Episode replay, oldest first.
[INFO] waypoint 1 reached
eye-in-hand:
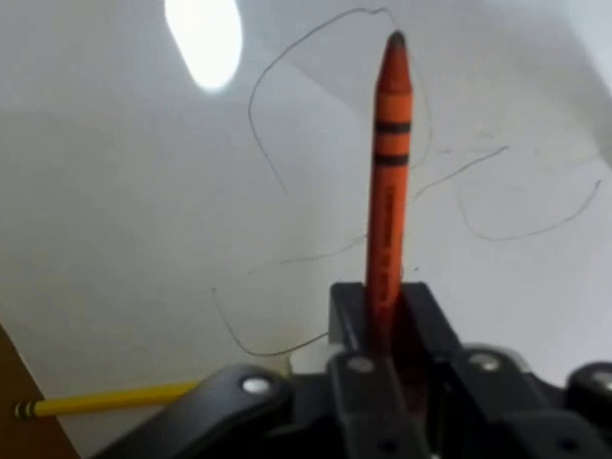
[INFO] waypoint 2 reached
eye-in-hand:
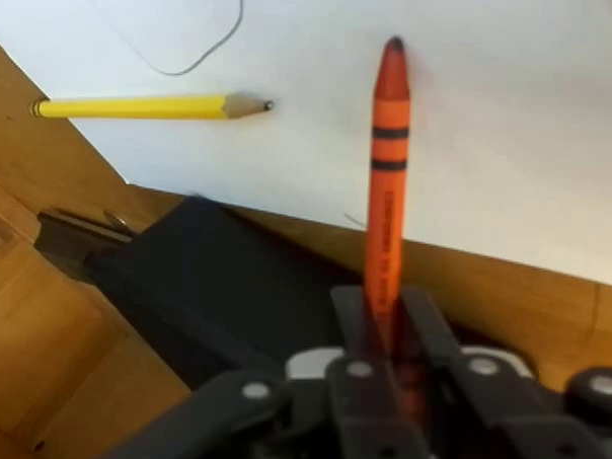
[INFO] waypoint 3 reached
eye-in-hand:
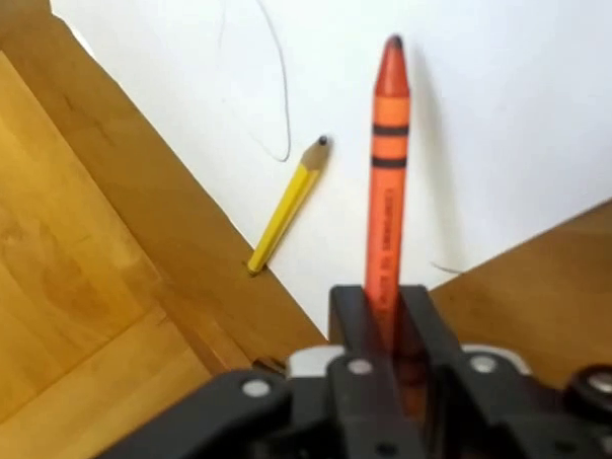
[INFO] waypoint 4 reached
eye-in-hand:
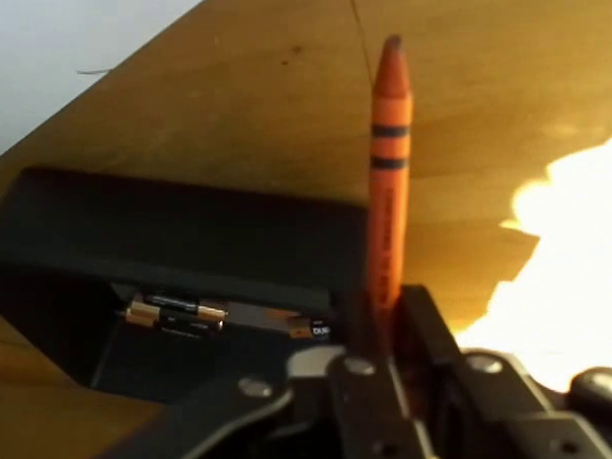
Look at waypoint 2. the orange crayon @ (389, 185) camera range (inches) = 6
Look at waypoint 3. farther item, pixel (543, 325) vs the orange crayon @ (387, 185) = pixel (543, 325)
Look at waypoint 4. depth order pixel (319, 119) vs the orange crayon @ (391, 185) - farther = pixel (319, 119)
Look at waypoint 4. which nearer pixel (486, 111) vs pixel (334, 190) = pixel (486, 111)
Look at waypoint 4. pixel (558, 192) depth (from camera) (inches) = 10
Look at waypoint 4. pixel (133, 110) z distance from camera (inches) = 10
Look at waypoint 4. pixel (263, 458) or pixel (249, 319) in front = pixel (263, 458)
